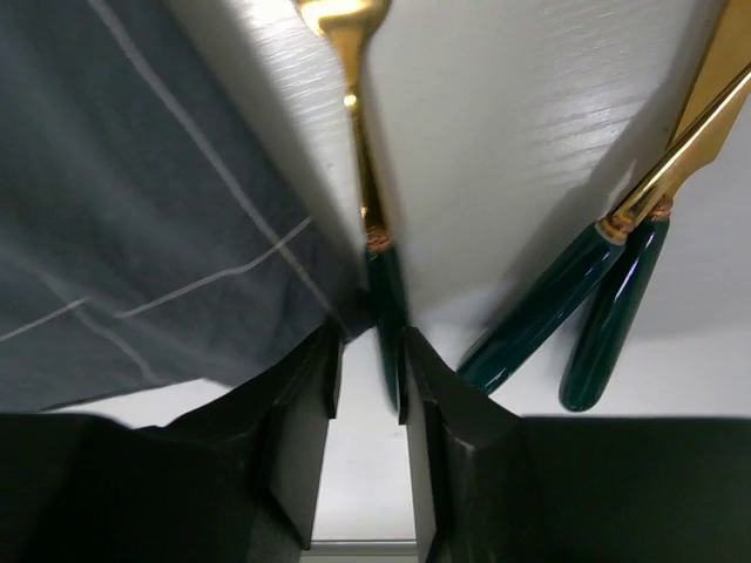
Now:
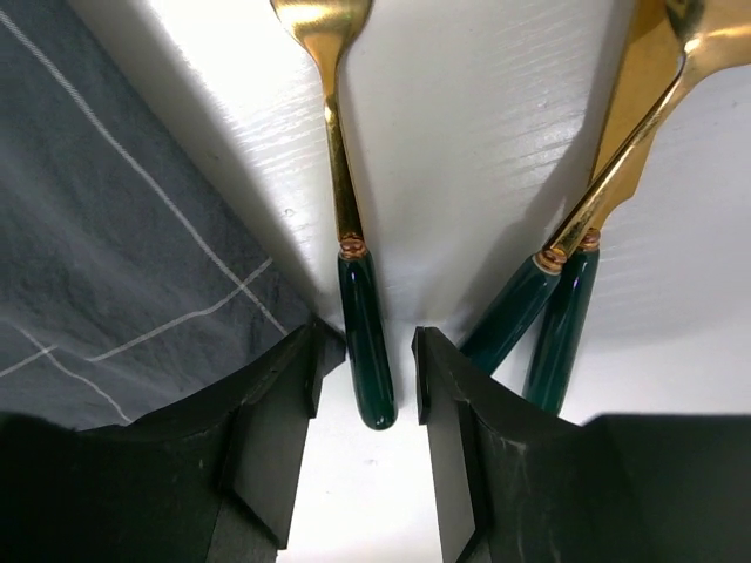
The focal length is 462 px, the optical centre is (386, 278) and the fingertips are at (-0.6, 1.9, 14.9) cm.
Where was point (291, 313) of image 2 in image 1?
[329, 278]
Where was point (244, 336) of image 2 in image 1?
[279, 298]
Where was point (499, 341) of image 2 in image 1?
[544, 319]
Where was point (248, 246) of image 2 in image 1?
[288, 202]
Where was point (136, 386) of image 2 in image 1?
[165, 345]
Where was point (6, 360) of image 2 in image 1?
[33, 313]
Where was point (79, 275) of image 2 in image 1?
[110, 225]
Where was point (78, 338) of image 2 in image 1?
[106, 292]
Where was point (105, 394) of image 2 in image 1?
[131, 352]
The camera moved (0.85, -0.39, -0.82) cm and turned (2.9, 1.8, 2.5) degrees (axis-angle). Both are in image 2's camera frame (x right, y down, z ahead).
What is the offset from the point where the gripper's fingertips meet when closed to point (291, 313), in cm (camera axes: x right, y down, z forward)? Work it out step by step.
Match in image 1: (329, 278)
Lens distortion: small
Without the rotation = (329, 278) rotated by (-2.9, -1.8, -2.5) degrees = (315, 304)
Disparity in x = 315 - 291 = 24 px
Pixels from centre = 315 - 386 = -71 px
Depth = (focal length * move right - pixels from centre * move ahead) / disparity = (462 * 0.85 - (-71) * (-0.82)) / 24 = (392.7 - 58.22) / 24 = 334.48 / 24 = 13.9 cm
Right of the camera = (x - centre x) * depth / focal length = (291 - 386) * 13.9 / 462 = -2.9 cm
Down from the camera = (y - centre y) * depth / focal length = (313 - 278) * 13.9 / 462 = 1.1 cm
From the fingertips = (right, down, depth) - fingertips = (-2.9, 1.1, 13.9) - (-0.6, 1.9, 14.9) = (-2.3, -0.8, -1.0) cm
Would the fingertips close on that exact spot? maybe
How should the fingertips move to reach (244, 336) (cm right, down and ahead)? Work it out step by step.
Match in image 1: (279, 298)
Lens distortion: small
Without the rotation = (279, 298) rotated by (-2.9, -1.8, -2.5) degrees = (265, 327)
Disparity in x = 265 - 244 = 21 px
Pixels from centre = 265 - 386 = -121 px
Depth = (focal length * move right - pixels from centre * move ahead) / disparity = (462 * 0.85 - (-121) * (-0.82)) / 21 = (392.7 - 99.22) / 21 = 293.48 / 21 = 14.0 cm
Right of the camera = (x - centre x) * depth / focal length = (244 - 386) * 14.0 / 462 = -4.3 cm
Down from the camera = (y - centre y) * depth / focal length = (336 - 278) * 14.0 / 462 = 1.8 cm
From the fingertips = (right, down, depth) - fingertips = (-4.3, 1.8, 14.0) - (-0.6, 1.9, 14.9) = (-3.7, -0.1, -0.9) cm
Would the fingertips close on that exact spot? maybe
